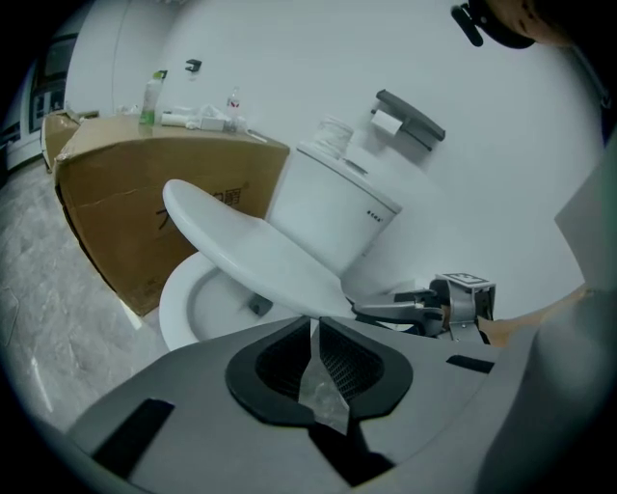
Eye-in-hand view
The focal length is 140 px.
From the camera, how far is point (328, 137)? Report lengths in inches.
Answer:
~13.7 in
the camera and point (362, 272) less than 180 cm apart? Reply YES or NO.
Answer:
YES
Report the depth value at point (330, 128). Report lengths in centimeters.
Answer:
~33.5 cm
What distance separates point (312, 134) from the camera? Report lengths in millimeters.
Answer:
~580 mm
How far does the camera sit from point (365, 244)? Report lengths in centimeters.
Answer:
~42.1 cm
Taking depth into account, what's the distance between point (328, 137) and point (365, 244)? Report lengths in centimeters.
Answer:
~32.7 cm
